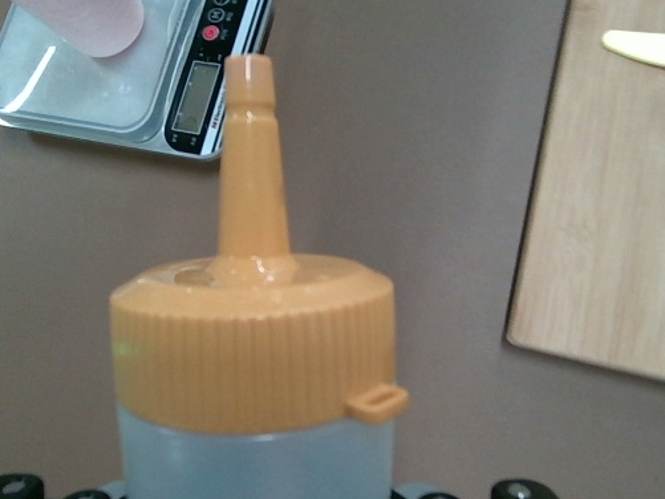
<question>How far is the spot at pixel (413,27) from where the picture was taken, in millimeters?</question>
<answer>roughly 369 millimeters</answer>
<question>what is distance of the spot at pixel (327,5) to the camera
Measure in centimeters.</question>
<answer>roughly 38.5 centimeters</answer>
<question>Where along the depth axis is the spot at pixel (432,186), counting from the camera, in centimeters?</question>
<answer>roughly 34.0 centimeters</answer>
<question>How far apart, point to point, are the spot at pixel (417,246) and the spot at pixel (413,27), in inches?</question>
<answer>roughly 6.3 inches</answer>
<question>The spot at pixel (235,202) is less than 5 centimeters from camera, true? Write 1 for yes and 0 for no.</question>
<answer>0</answer>
